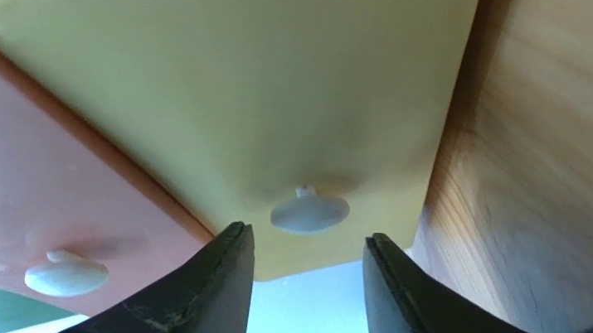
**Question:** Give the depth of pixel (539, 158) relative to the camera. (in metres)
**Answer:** 0.091

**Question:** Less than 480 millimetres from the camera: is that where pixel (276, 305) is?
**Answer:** No

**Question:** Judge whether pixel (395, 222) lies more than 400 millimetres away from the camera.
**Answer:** No

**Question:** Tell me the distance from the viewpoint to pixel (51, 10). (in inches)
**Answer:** 2.9

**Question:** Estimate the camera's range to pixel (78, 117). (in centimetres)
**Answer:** 9.8

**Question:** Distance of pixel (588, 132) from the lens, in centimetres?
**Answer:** 7.3

